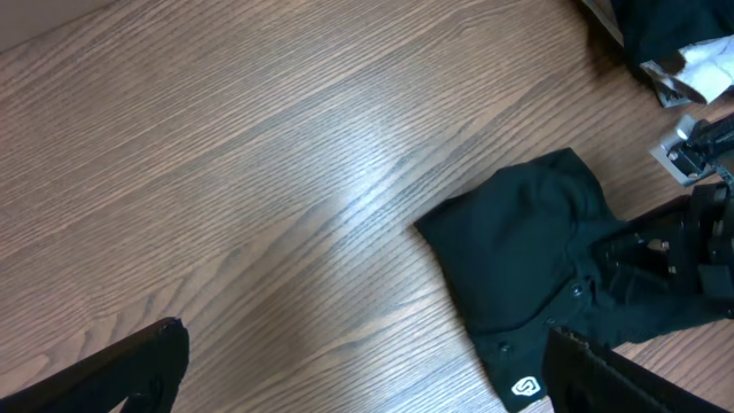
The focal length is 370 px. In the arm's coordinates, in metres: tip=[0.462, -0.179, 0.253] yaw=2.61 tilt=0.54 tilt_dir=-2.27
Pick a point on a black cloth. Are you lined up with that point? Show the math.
Black cloth: pixel (510, 234)
Going straight down, the gripper lands at: (340, 262)
Gap right in the image ≈ 0.146 m
Gap up in the image ≈ 0.028 m
Image right, in the arm's axes = (cos(yaw), sin(yaw)) = (cos(2.61), sin(2.61)) = (-0.862, 0.507)
Image up, in the arm's axes = (-sin(yaw), cos(yaw)) = (-0.507, -0.862)
Move = gap right × image right + gap up × image up = 0.146 × (-0.862, 0.507) + 0.028 × (-0.507, -0.862) = (-0.140, 0.050) m
New position = tip + move = (0.462, -0.179) + (-0.140, 0.050) = (0.322, -0.129) m
Length of the move = √((-0.140)² + 0.050²) = 0.149 m
Lined up (within 0.02 m)? 0.149 ≥ 0.02, so no
